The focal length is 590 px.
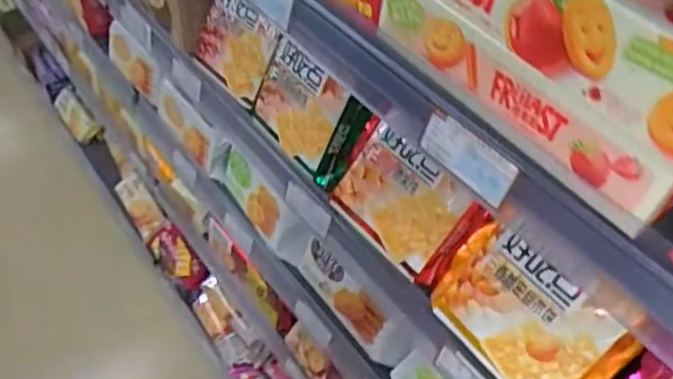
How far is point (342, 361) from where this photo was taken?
2.522ft

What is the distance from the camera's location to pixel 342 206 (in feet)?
1.888

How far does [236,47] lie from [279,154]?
136 millimetres

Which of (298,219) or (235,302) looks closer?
(298,219)

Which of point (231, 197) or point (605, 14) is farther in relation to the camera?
point (231, 197)

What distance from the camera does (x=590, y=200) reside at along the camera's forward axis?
1.109 feet

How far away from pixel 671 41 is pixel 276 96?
0.429 m

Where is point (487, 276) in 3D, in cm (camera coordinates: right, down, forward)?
(12.5, 7.2, 48.7)

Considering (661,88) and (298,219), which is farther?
(298,219)

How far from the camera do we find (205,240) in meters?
1.065

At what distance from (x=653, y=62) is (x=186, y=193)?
88.3 cm

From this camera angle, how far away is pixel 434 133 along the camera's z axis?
1.346 ft

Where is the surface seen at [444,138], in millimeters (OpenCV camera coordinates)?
(75, -35, 406)

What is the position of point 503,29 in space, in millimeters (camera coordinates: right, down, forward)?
(97, -94, 339)

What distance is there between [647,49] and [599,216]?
10.6cm

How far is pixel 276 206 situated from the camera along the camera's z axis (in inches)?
32.03

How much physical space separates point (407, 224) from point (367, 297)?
19.9 centimetres

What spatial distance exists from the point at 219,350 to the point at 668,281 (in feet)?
3.267

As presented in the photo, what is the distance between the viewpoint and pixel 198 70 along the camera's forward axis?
0.718 m

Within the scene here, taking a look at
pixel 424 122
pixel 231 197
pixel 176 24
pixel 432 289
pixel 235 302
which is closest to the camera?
pixel 424 122

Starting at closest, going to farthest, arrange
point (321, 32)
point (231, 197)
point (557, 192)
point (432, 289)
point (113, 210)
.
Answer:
point (557, 192), point (321, 32), point (432, 289), point (231, 197), point (113, 210)

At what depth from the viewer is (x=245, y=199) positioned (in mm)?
837

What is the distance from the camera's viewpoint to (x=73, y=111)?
58.77 inches
